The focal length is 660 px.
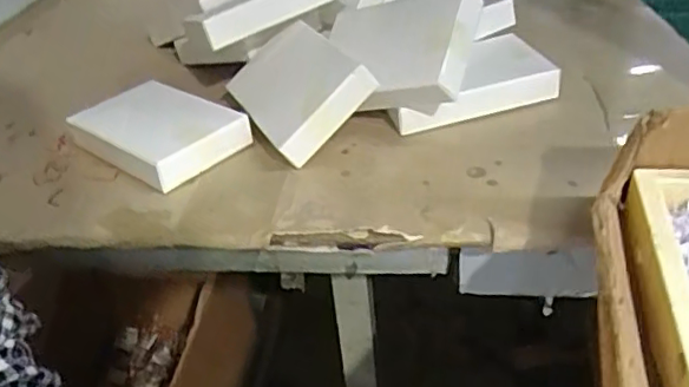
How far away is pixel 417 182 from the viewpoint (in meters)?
0.388

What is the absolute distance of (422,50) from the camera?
16.67 inches

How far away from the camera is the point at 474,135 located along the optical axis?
42.8 cm

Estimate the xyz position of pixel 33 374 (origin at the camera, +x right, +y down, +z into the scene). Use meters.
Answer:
(-0.148, 0.086, 0.316)

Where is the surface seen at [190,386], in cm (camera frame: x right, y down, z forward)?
(-23.3, 29.2, 100.6)

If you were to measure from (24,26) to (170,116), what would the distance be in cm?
36.0

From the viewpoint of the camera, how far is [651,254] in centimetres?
28.2

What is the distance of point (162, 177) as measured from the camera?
0.392 m

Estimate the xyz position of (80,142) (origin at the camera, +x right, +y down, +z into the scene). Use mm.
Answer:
(-184, -36, 463)

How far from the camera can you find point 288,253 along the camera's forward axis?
358 mm

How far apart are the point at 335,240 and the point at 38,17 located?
525 mm

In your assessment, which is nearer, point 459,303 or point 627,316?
point 627,316

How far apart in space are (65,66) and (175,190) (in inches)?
11.46

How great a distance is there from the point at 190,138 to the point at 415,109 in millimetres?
141

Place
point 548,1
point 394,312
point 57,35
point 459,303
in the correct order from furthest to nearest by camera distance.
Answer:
1. point 459,303
2. point 394,312
3. point 57,35
4. point 548,1

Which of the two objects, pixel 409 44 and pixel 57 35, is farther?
pixel 57 35

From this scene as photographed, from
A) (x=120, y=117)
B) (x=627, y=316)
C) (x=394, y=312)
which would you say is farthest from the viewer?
(x=394, y=312)

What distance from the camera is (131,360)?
112.2 cm

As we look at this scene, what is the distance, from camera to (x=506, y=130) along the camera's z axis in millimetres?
424

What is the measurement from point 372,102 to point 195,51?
165mm

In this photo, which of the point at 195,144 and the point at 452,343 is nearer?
the point at 195,144

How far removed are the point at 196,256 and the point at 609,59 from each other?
0.367 meters

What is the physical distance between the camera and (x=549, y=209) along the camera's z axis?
0.357m
